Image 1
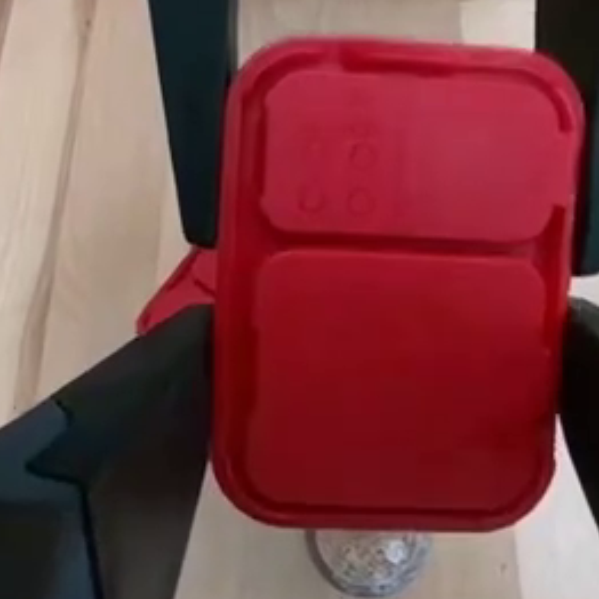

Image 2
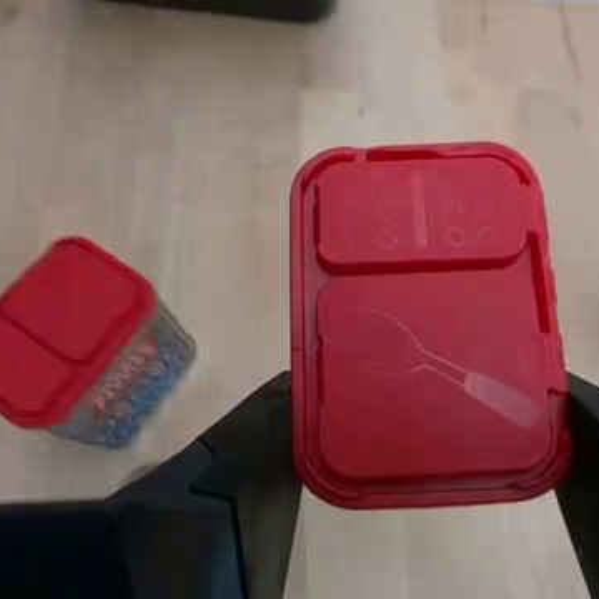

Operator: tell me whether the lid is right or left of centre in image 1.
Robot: Right
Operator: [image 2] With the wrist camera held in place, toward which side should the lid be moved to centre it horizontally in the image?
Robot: Left
